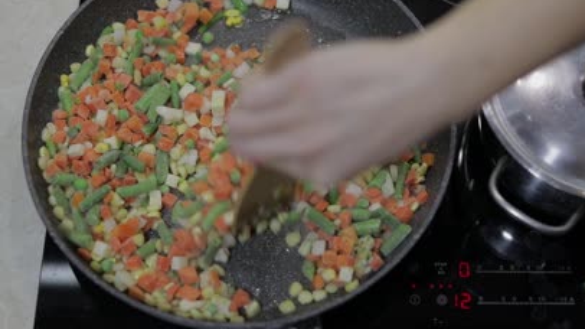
Work out how far the pot handle is from the camera's viewpoint. Give it in cm. No need to be exact.
Answer: 77 cm
i need the depth for the wooden spoon
Give it in cm. No need to be exact.
Answer: 69 cm
